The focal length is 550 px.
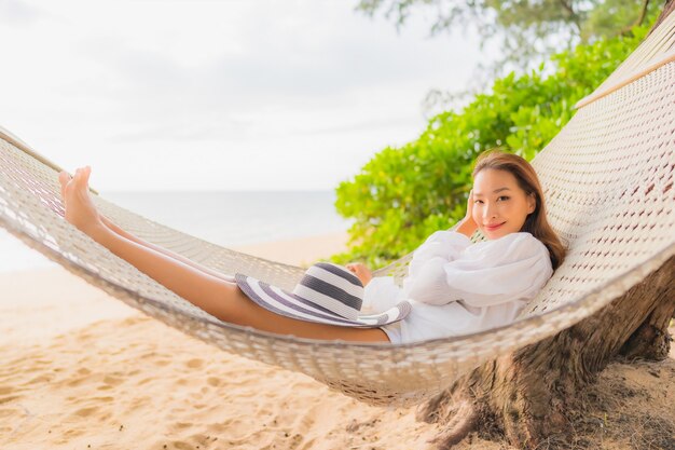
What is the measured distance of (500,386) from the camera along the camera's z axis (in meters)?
1.72

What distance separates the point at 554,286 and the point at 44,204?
1.28 m

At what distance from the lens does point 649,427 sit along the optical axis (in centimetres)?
166

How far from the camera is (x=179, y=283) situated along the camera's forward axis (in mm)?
1451

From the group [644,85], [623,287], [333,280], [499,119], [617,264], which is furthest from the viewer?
[499,119]

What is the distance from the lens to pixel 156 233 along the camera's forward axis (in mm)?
2145

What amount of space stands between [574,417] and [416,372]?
2.68 ft

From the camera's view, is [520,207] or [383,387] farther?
[520,207]

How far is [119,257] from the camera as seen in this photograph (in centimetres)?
140

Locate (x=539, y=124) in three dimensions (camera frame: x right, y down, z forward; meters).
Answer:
(1.20, -0.60, 3.28)

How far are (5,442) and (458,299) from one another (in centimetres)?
173

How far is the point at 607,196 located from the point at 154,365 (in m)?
2.32

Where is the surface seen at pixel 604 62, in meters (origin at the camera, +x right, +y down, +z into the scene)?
(1.94, -1.18, 4.01)

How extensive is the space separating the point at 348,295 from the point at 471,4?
6.72m

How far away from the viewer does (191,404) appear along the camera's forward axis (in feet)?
7.71

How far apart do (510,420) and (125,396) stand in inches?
65.2

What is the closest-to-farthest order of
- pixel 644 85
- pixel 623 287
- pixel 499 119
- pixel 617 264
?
pixel 623 287
pixel 617 264
pixel 644 85
pixel 499 119

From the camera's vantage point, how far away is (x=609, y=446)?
1.62 meters

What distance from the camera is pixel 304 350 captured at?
1.05 metres

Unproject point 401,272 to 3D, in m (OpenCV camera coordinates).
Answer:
(0.26, 0.19, 2.23)

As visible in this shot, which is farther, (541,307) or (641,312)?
(641,312)

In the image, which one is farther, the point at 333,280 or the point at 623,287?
the point at 333,280

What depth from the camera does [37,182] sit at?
1.54 meters
